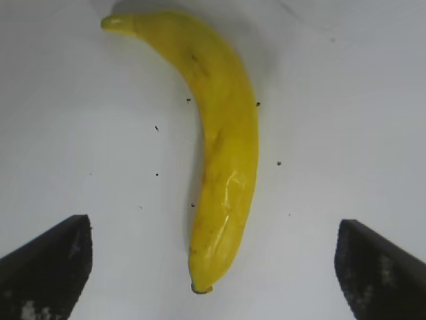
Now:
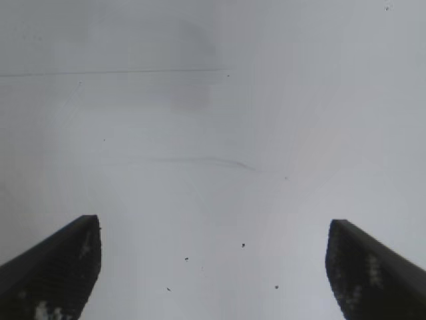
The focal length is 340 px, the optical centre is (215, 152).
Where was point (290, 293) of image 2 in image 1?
[277, 216]
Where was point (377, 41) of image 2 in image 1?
out of view
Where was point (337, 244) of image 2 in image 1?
on the gripper
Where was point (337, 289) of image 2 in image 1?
on the gripper
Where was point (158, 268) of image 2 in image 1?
[103, 123]
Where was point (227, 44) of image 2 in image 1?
out of view
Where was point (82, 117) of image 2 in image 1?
out of view
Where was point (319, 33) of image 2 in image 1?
out of view
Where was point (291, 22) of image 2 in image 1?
out of view
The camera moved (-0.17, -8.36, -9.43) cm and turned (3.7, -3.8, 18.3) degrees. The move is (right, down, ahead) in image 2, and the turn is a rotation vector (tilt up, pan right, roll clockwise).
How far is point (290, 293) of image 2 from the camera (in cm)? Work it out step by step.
Match in image 1: (277, 216)
Lens distortion: small
Without the rotation = (277, 216) rotated by (-3.7, 3.8, -18.3) degrees = (322, 213)
Disparity in y = 213 − 293 = -80 px
Pixels from centre = 213 − 152 = 61 px
Depth = (focal length × move down − pixels from centre × move ahead) / disparity = (340 × (-8.36) − 61 × (-9.43)) / (-80) = (-2842.4 − (-575.23)) / (-80) = -2267.17 / (-80) = 28.3 cm
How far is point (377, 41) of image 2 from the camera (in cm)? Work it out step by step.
Match in image 1: out of view, so can't triangulate
Estimated depth ≈ 27.8 cm
